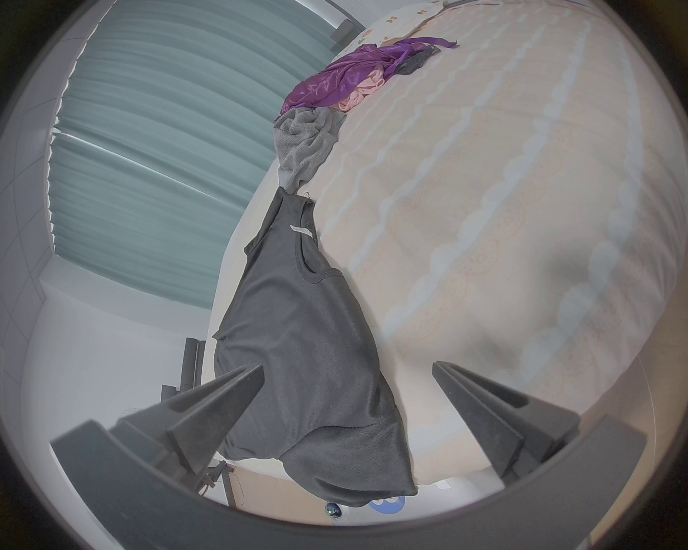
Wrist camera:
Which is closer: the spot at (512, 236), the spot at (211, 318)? Measured from the camera, the closer of the spot at (512, 236) and the spot at (211, 318) is the spot at (512, 236).
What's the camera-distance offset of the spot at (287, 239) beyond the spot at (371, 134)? Along the optical axis, the spot at (287, 239) is offset behind the spot at (371, 134) by 7.7 cm.
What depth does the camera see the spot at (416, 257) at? The spot at (416, 257) sits 13.3 cm from the camera.
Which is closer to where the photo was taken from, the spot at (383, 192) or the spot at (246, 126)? Of the spot at (383, 192) and the spot at (246, 126), the one in front from the camera's view is the spot at (383, 192).
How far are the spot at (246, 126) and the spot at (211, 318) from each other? The 3D distance between the spot at (246, 126) and the spot at (211, 318) comes to 140.4 cm.
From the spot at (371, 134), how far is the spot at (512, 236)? The actual distance between the spot at (371, 134) and the spot at (512, 236) is close to 25.5 cm.
